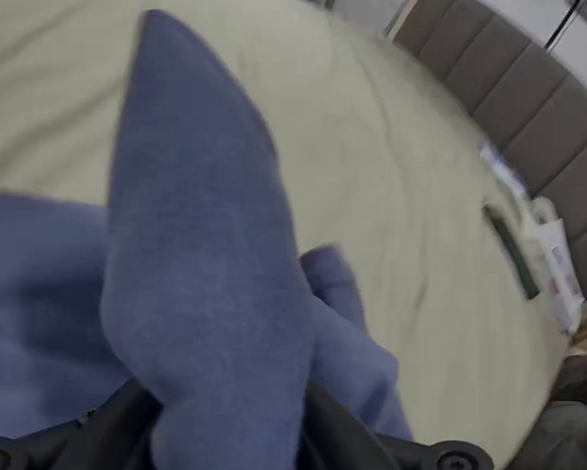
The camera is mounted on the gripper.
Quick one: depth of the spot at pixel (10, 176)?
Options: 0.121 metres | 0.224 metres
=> 0.121 metres
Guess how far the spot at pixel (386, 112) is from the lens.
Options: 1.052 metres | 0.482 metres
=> 0.482 metres
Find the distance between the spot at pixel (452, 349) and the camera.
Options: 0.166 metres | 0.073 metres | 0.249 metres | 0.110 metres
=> 0.249 metres
